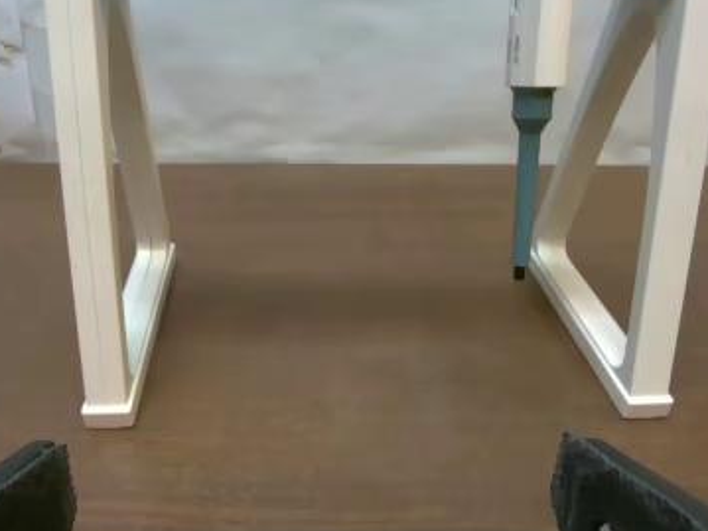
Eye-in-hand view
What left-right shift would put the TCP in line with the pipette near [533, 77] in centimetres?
8.3 to the right
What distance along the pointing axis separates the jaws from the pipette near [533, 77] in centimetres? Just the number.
18.5
